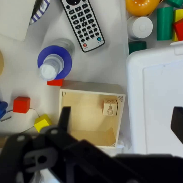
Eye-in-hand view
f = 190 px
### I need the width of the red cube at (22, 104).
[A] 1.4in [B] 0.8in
A

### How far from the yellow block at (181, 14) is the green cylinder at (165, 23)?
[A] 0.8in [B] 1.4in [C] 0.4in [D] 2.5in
B

